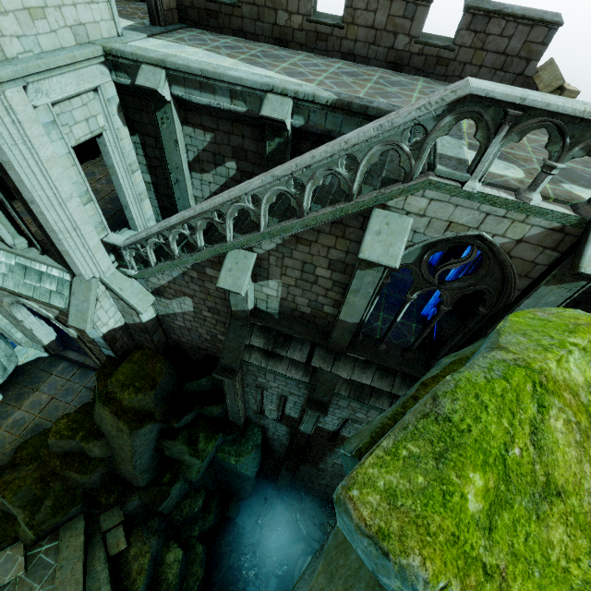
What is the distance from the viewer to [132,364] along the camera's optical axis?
424 inches

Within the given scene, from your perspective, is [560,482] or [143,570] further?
[143,570]

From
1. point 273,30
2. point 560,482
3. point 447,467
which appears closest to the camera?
point 447,467

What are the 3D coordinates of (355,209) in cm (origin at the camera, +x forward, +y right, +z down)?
(563, 114, -165)

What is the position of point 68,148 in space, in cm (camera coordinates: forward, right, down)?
(729, -559, -363)

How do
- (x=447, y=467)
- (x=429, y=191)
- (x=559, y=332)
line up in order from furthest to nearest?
(x=429, y=191) → (x=559, y=332) → (x=447, y=467)

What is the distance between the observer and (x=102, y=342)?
35.9ft

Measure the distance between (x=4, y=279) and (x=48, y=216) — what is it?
485cm

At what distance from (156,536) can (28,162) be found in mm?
14050

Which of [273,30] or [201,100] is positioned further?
[273,30]

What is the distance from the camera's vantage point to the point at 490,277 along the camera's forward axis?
6.02m

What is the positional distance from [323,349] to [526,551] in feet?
22.3

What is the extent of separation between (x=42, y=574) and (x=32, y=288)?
999 centimetres

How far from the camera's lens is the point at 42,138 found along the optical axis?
6.53 meters

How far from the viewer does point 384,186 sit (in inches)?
212

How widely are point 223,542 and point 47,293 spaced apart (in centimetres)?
1665

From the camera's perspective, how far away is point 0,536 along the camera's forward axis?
1048cm

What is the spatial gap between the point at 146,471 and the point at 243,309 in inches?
321

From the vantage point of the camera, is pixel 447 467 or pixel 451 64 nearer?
pixel 447 467

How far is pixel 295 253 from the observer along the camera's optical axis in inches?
283

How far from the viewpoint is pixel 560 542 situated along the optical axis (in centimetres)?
237

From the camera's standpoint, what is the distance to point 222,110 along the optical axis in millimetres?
7617

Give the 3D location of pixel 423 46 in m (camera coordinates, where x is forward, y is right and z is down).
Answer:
(8.35, 3.61, -7.03)
